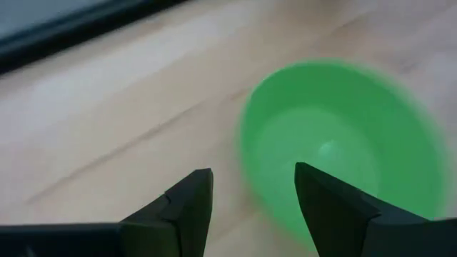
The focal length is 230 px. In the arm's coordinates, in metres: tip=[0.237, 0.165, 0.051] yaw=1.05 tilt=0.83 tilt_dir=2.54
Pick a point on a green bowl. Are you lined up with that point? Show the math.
Green bowl: pixel (332, 118)
Going straight down, the gripper lands at: (236, 199)
Error right in the picture ~ 0.066 m
Error up in the picture ~ 0.052 m
Picture right, in the arm's axes = (cos(yaw), sin(yaw)) = (cos(1.05), sin(1.05)) = (0.498, 0.867)
Picture up, in the arm's axes = (-sin(yaw), cos(yaw)) = (-0.867, 0.498)
Move = error right * picture right + error up * picture up = 0.066 * (0.498, 0.867) + 0.052 * (-0.867, 0.498) = (-0.012, 0.083) m
New position = tip + move = (0.237, 0.165) + (-0.012, 0.083) = (0.225, 0.248) m
Distance to move = sqrt((-0.012)**2 + 0.083**2) = 0.084 m
Lined up (within 0.02 m)? 0.084 >= 0.02, so no
